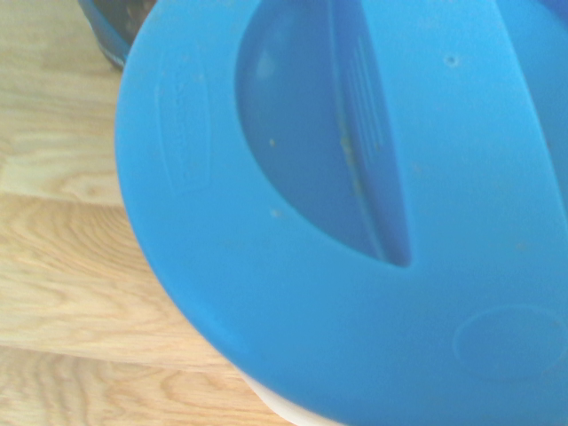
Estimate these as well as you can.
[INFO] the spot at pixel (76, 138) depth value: 41 centimeters
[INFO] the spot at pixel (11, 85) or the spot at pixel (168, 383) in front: The spot at pixel (168, 383)
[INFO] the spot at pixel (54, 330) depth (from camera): 36 centimeters
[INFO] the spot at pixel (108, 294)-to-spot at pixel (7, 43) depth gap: 8 centimeters
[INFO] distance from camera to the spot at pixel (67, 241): 38 centimeters
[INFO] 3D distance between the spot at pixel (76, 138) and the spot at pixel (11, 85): 7 centimeters
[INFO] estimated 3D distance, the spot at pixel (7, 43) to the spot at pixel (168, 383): 31 centimeters
